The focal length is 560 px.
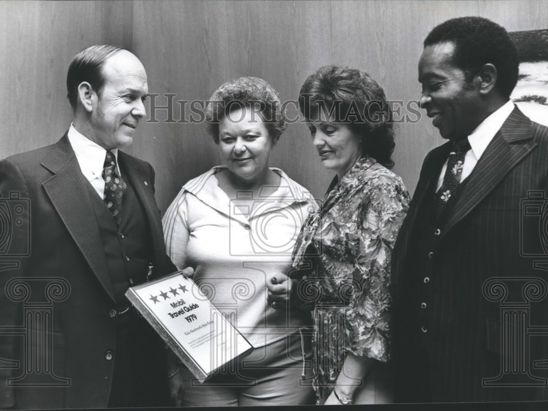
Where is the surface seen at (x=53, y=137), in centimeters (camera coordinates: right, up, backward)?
(-117, 36, -300)

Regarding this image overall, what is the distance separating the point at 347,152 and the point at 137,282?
128 centimetres

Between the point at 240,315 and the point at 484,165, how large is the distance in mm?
1470

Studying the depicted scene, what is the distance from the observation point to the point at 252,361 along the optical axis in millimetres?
2985

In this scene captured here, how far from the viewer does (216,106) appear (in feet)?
9.89

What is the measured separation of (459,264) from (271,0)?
1740 millimetres

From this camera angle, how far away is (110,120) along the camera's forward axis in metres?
2.96

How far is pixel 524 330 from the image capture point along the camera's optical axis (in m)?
3.02

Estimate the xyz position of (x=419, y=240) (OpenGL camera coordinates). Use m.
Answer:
(0.74, -0.18, -2.85)

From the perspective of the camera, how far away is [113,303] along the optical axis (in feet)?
9.36

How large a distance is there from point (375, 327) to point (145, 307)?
115 cm

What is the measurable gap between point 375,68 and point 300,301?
1.31 meters

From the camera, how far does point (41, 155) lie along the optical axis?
9.68 ft

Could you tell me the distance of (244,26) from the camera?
10.2 feet

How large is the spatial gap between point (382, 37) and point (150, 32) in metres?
1.27

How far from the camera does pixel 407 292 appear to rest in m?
2.87

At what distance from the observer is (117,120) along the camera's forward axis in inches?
117

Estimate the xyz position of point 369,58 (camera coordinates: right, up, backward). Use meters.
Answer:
(0.52, 0.80, -3.05)
